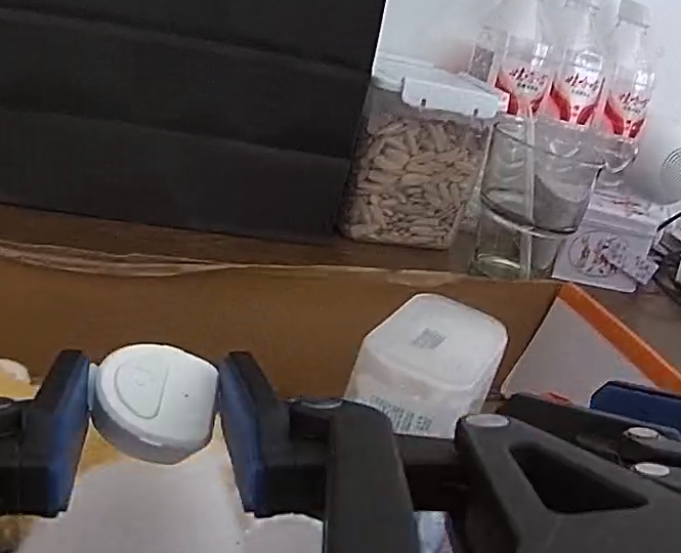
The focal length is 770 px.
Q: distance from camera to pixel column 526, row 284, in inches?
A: Somewhere near 14.3 inches.
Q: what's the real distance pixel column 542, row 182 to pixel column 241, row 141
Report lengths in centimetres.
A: They're about 22.7 centimetres apart.
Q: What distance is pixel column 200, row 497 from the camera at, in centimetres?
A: About 18.0 centimetres from the camera.
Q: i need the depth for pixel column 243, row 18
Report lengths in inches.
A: Its depth is about 18.1 inches.
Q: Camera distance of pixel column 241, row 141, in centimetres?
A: The depth is 49.1 centimetres.
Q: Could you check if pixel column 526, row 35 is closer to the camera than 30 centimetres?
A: no
